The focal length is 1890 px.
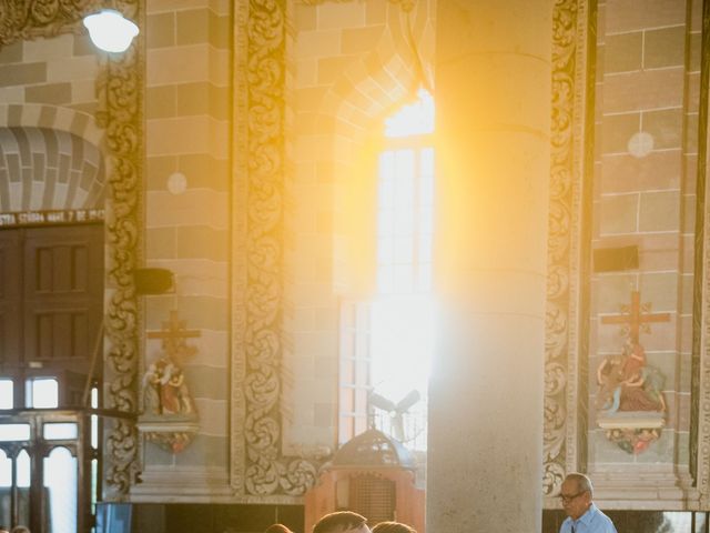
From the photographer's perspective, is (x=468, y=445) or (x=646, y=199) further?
(x=646, y=199)

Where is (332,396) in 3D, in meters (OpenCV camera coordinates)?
(-0.21, 1.18, 17.07)

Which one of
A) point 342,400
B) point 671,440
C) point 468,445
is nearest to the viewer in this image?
point 468,445

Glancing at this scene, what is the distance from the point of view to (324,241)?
17349mm

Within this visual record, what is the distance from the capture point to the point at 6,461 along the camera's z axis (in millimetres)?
18397

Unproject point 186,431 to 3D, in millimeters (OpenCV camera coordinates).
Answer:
(-1492, 1463, 16782)

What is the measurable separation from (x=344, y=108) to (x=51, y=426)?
3.98 meters

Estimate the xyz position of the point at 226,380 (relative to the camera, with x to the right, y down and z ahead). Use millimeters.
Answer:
(-1158, 1028, 17080)

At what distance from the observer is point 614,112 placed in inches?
604

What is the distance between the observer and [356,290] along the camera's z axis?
1800cm

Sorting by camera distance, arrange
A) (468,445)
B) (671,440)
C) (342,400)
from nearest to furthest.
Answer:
(468,445)
(671,440)
(342,400)

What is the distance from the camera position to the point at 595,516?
33.6ft

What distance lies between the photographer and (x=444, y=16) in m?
6.99

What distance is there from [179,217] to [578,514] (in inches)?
309

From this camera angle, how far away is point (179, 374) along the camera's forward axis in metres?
17.0

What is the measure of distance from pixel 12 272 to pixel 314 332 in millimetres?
3787

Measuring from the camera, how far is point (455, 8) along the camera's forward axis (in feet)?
22.7

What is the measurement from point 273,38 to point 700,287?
496 cm

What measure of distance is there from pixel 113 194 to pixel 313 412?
113 inches

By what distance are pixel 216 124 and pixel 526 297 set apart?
36.2ft

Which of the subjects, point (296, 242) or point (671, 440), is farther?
point (296, 242)

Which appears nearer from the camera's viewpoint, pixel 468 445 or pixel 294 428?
pixel 468 445

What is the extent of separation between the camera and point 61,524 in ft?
56.3
